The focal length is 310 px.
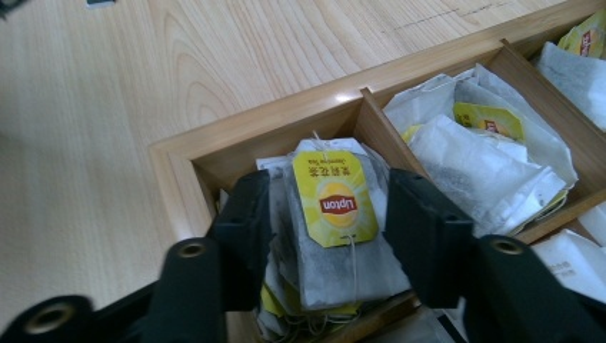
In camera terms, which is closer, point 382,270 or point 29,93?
point 382,270

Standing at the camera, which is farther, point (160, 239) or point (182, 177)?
point (160, 239)

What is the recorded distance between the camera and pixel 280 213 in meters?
0.10

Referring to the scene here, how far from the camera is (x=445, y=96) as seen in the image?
0.13m

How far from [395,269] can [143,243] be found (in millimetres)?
133

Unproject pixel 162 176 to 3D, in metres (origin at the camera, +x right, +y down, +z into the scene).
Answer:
(-0.045, 0.002, 0.100)

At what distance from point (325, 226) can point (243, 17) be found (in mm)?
207

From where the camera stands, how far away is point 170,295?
0.05 meters

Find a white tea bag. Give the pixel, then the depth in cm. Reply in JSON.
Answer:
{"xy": [336, 272], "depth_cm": 9.6}

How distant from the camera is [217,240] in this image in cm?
6.7

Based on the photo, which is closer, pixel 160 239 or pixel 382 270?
pixel 382 270

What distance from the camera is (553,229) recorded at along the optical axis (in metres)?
0.10

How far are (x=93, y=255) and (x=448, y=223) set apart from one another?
0.564ft

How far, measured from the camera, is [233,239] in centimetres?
6.8

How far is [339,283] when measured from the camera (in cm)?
9.5

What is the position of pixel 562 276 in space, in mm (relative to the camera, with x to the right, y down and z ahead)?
(86, 35, 102)

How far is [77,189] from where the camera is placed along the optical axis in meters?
0.18

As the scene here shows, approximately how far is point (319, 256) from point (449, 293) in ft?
0.13
